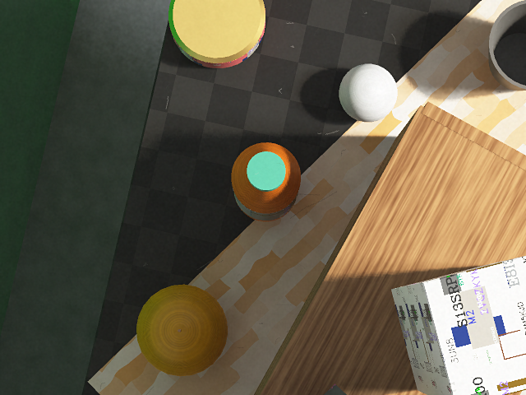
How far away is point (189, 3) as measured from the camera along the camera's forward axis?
1.28 metres

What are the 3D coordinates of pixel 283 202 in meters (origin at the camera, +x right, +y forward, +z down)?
(0.017, 1.175, 0.004)

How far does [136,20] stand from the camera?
2.05 metres

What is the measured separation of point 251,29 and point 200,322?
260 millimetres

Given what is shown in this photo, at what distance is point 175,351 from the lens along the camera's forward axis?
122.1 centimetres

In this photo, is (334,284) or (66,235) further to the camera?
(66,235)

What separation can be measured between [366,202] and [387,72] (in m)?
0.22

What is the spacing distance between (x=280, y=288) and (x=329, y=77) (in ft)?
0.63

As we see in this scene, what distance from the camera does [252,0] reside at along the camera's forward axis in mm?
1280

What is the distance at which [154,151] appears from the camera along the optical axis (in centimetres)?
130.4

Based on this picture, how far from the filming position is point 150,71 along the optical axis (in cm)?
204.3

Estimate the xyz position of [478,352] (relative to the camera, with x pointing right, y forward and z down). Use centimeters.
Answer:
(12.8, 86.7, 9.2)

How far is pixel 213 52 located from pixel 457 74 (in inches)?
8.67

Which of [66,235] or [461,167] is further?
[66,235]

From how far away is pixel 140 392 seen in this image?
128.7 centimetres

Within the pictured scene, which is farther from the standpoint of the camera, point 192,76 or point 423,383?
point 192,76

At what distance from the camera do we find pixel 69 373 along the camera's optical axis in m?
2.01
